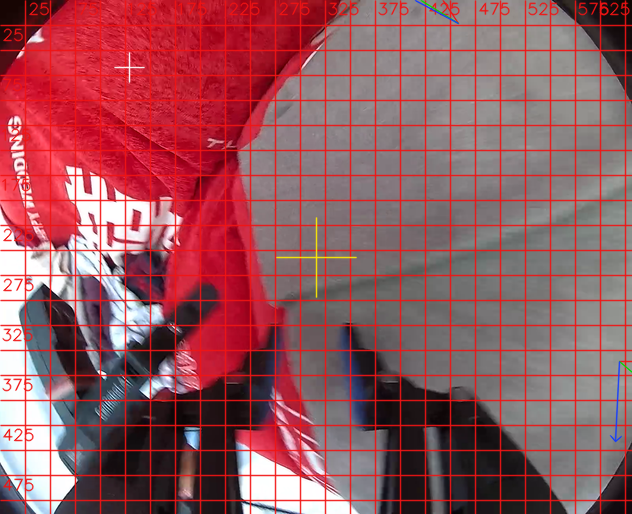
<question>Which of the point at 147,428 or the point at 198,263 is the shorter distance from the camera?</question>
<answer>the point at 147,428</answer>
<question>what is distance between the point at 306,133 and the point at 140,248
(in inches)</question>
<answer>about 20.7 inches</answer>
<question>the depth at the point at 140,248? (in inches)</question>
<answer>about 18.8 inches</answer>
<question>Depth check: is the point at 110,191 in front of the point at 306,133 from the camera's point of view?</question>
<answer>no</answer>
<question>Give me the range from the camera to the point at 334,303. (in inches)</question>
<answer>about 5.5 inches</answer>
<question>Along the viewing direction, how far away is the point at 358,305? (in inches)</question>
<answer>about 5.0 inches</answer>
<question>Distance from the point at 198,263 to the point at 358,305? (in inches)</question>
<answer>about 12.9 inches</answer>
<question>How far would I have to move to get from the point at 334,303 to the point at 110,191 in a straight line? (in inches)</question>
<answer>about 16.1 inches</answer>
